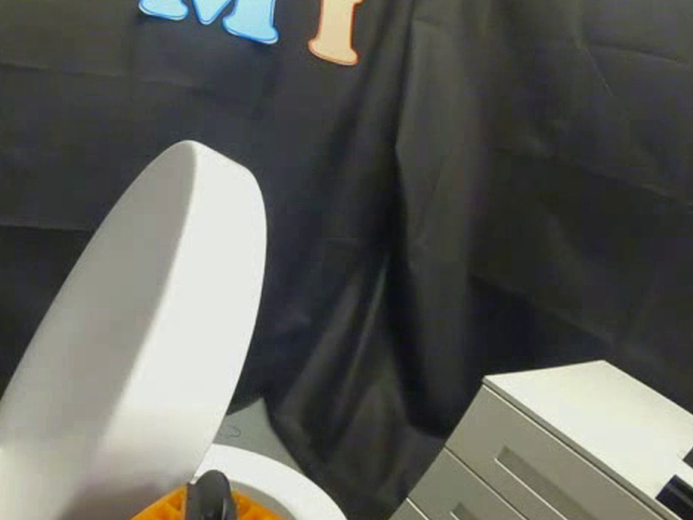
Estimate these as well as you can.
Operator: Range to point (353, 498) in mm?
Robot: 1048
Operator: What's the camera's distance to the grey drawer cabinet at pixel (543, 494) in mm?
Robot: 480
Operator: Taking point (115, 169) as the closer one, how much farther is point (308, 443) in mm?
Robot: 216
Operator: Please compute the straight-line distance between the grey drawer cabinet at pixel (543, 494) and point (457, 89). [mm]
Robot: 1170
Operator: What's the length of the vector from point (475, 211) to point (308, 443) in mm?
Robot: 780
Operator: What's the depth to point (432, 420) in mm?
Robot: 1174
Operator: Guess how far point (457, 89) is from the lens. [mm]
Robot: 1282
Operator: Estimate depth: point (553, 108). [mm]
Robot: 1092
